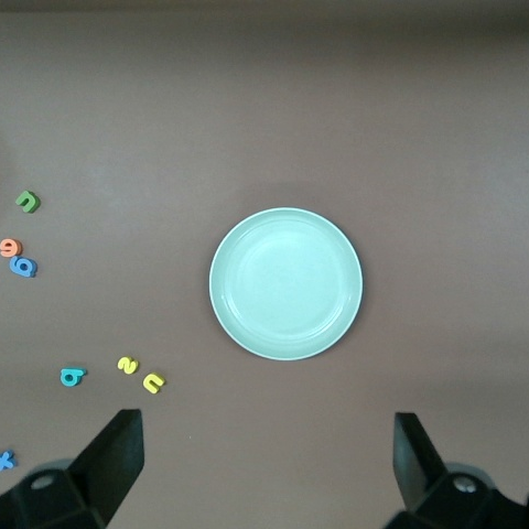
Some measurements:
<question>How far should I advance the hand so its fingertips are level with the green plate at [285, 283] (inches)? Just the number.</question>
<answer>16.2</answer>
